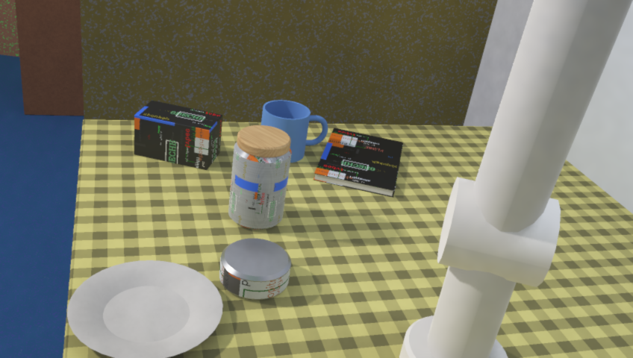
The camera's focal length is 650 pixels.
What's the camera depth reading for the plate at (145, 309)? 71.5 centimetres.
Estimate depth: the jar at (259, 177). 84.4 centimetres.
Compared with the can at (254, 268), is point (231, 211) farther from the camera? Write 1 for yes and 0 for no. 1
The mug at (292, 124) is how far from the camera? 104.4 centimetres.
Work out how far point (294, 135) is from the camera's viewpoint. 105.5 centimetres.
